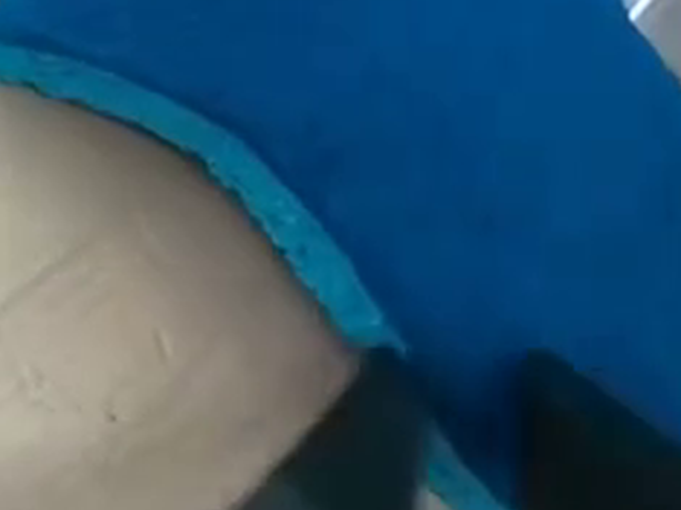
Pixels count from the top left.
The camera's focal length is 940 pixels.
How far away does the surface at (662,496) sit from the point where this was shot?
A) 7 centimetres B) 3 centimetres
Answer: A
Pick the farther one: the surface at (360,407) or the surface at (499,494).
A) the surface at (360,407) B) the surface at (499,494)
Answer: B
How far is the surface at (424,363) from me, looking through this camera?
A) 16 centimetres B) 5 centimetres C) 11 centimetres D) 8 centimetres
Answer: C
